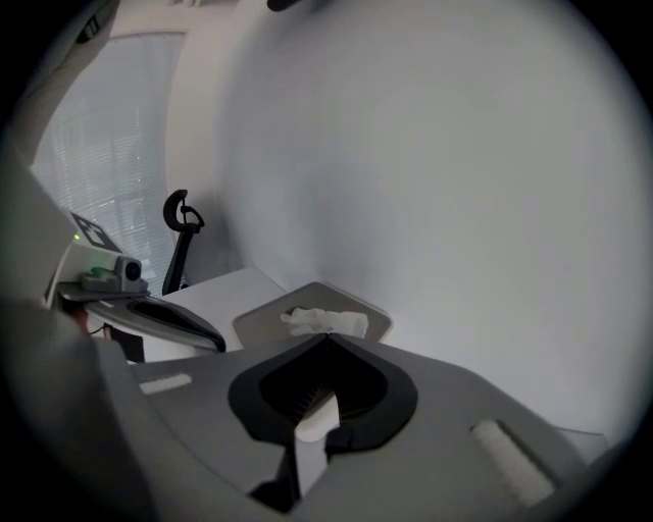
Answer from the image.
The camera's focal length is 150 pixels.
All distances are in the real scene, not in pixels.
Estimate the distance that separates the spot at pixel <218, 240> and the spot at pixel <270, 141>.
About 895 millimeters.
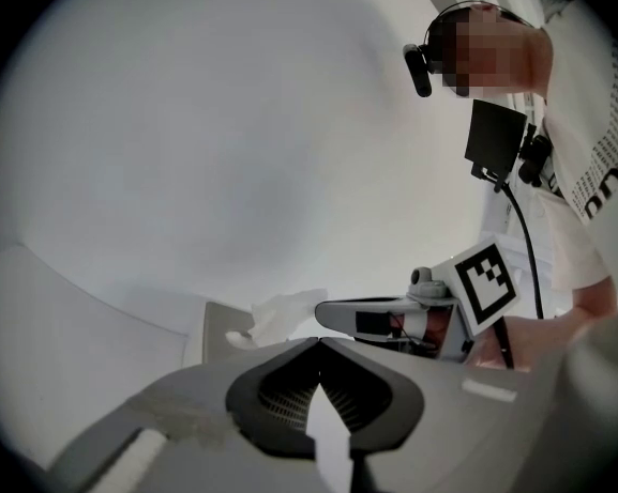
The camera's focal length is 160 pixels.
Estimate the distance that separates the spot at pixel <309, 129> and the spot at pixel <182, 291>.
About 300 millimeters.
